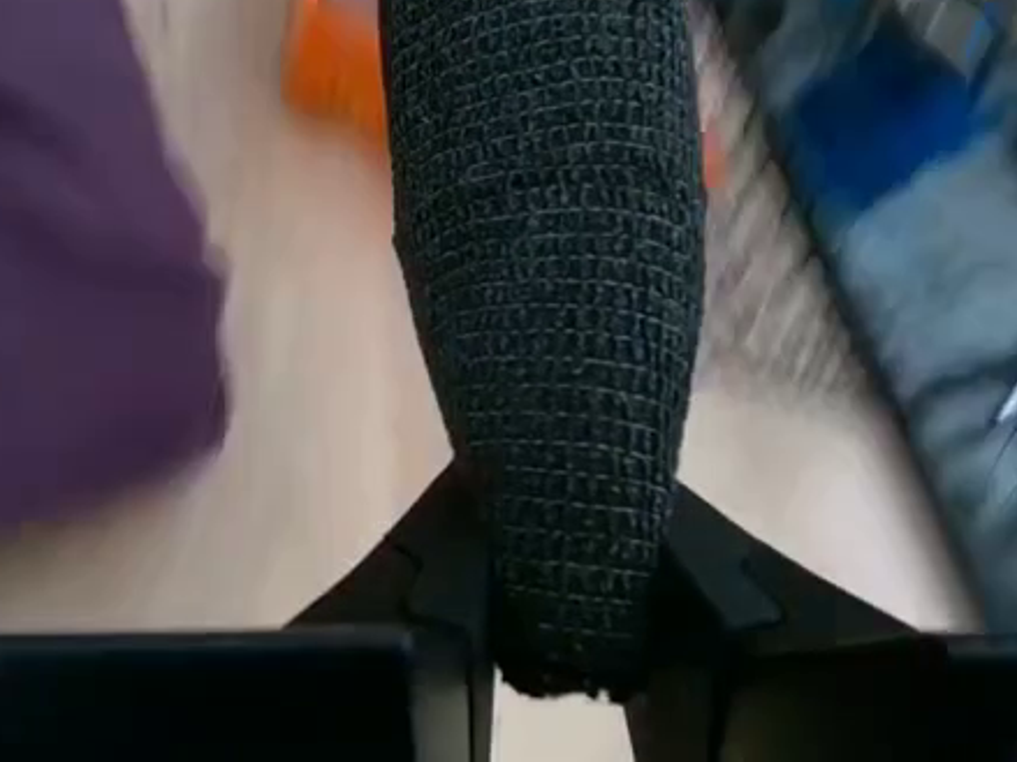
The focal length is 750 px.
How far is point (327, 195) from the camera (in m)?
0.285
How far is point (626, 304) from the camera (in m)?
0.078
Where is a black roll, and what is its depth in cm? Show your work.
Pixel: (533, 276)
Edges: (416, 319), (700, 301)
Apparent size = √((700 − 416)² + (319 − 301)²) = 285 px
Actual size ≈ 3.2 cm
Depth = focal length × actual size ÷ apparent size = 750 × 3.2 ÷ 285 = 8.4 cm
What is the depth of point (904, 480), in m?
0.424
